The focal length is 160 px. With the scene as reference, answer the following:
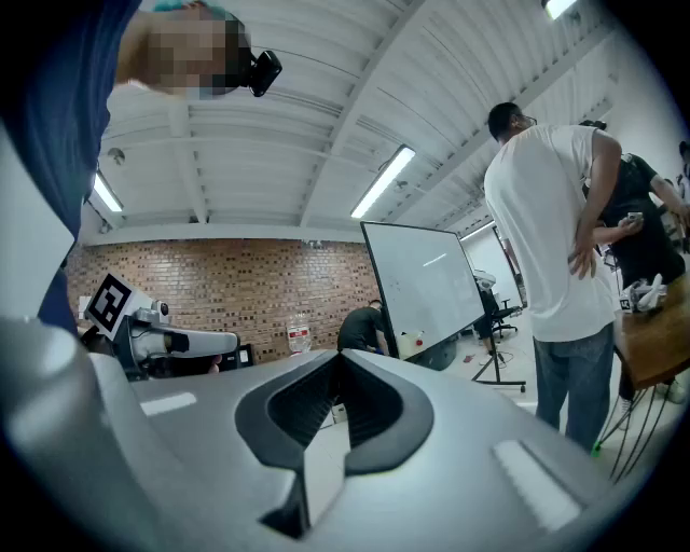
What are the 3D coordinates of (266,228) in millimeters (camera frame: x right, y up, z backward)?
(-1064, 622, -2071)

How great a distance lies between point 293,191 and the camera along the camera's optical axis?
1.880 meters

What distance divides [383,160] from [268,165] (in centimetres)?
129.1

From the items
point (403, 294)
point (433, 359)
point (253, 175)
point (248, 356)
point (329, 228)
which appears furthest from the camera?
point (329, 228)

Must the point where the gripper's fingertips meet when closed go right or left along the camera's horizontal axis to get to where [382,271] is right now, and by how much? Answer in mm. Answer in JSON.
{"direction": "right", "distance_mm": 219}

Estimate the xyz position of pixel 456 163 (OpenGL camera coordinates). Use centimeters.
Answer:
(144.8, 142.5, -162.7)

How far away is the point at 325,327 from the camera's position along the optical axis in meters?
1.966

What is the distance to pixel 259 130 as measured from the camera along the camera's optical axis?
3.502 feet

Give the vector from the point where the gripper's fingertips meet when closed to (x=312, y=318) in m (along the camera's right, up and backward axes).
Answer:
(-0.390, -0.501, -1.829)

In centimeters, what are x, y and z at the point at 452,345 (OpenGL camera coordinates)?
(157.6, -105.8, -202.3)

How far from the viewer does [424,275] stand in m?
1.025

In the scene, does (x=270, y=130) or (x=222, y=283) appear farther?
(x=222, y=283)

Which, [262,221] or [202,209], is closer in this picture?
[202,209]

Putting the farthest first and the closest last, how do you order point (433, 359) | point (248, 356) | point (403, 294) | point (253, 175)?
point (433, 359)
point (253, 175)
point (248, 356)
point (403, 294)

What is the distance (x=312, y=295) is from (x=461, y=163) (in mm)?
2588

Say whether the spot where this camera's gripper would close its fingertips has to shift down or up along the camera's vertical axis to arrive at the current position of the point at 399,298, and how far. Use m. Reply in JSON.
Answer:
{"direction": "down", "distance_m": 0.086}

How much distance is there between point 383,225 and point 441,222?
3.069 metres

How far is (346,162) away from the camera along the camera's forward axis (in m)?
1.431

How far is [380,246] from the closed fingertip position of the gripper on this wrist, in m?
0.915

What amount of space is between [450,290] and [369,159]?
1.622m

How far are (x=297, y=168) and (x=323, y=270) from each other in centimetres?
131.7

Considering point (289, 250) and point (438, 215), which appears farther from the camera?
point (438, 215)

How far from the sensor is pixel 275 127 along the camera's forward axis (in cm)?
108.8

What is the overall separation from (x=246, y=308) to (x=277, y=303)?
0.359m

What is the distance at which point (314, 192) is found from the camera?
1778 mm

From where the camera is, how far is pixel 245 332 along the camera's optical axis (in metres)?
1.538

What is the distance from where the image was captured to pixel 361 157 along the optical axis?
1615 millimetres
